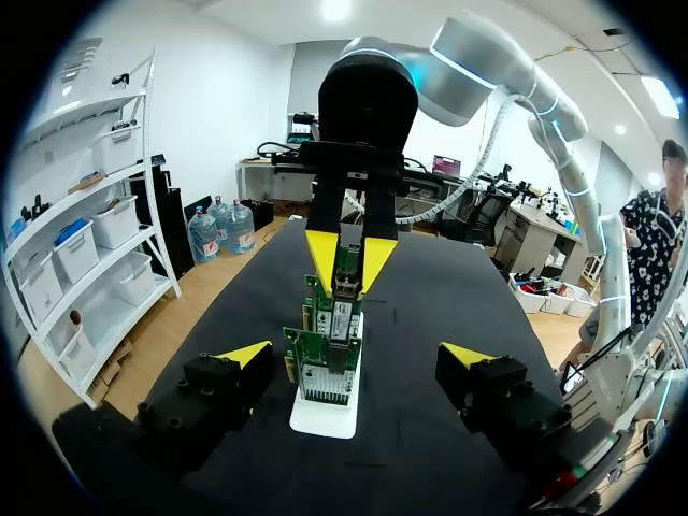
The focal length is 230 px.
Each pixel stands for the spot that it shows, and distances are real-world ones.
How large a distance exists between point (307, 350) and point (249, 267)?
0.380 metres

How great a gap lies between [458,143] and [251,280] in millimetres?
3122

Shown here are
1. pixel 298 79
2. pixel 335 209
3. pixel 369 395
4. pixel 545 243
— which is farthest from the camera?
pixel 298 79

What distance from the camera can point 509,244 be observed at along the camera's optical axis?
5.773ft

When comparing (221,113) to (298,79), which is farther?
(298,79)

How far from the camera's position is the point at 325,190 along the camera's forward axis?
0.179m

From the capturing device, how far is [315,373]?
0.630 feet

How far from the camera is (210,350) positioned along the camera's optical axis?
0.935ft

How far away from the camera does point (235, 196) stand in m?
2.453

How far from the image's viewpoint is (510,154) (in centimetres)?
232.2

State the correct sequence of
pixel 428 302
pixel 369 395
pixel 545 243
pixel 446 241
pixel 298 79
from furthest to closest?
pixel 298 79 > pixel 545 243 > pixel 446 241 > pixel 428 302 > pixel 369 395

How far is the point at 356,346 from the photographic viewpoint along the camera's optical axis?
177mm

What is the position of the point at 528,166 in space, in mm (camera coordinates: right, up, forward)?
(2464, 1372, 2284)

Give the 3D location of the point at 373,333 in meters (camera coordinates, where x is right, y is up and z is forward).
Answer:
(0.032, -0.120, 0.368)

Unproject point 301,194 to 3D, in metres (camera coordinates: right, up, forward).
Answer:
(-0.786, 1.021, 3.190)

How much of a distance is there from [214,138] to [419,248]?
2370 mm

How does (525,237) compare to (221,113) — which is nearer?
(525,237)

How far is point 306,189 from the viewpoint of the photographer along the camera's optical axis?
3152 mm

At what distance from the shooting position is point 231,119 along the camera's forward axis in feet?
6.222

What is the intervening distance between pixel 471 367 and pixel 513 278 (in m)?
2.017

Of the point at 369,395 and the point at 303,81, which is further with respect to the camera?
the point at 303,81

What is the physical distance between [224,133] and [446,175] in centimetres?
266.4

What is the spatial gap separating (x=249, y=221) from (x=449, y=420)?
201.7 centimetres
